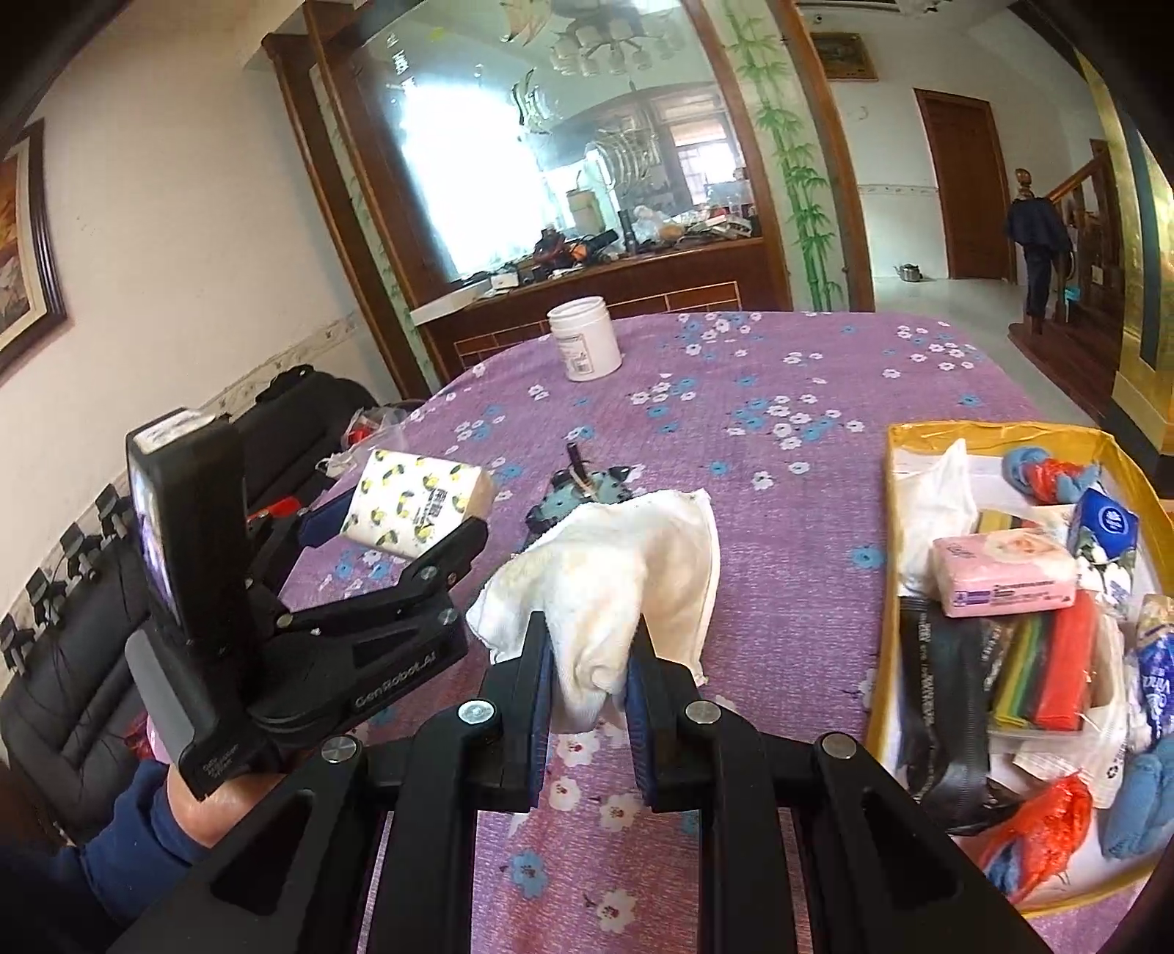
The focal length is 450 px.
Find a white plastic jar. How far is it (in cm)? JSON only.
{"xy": [584, 338], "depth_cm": 59.8}
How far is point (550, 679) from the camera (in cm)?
9.9
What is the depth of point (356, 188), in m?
1.27
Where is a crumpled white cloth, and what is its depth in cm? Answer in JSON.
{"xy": [617, 573], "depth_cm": 11.5}
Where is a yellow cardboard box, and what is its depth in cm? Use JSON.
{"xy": [892, 529], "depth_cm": 21.1}
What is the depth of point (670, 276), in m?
1.13
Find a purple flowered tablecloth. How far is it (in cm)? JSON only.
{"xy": [771, 470], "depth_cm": 34.5}
